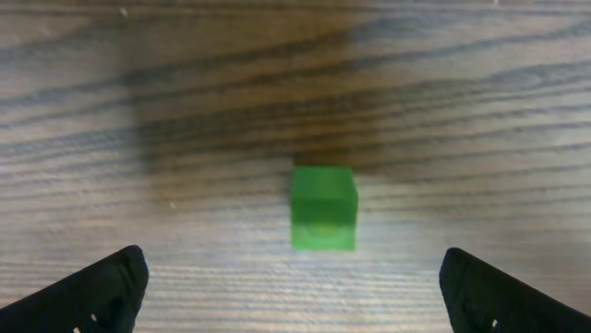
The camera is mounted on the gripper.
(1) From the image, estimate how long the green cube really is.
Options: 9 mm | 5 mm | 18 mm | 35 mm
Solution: 35 mm
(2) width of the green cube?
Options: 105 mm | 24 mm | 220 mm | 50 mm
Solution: 24 mm
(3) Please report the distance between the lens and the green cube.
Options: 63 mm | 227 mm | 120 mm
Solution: 120 mm
